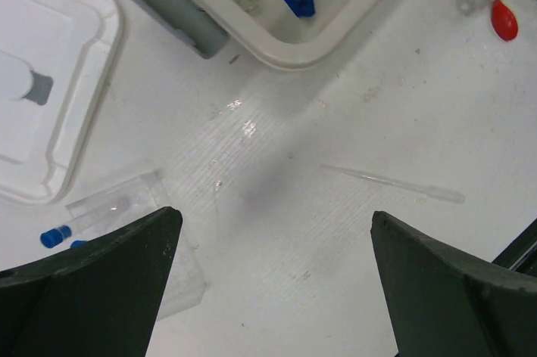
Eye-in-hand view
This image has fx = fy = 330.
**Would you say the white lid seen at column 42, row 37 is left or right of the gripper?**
left

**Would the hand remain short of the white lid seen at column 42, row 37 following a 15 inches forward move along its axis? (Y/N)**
N

